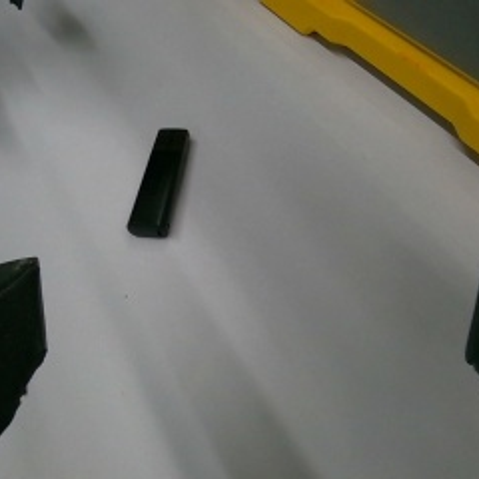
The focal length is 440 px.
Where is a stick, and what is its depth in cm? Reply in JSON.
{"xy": [158, 182], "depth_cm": 20.2}
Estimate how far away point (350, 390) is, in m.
0.151
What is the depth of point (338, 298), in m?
0.170
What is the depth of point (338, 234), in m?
0.185
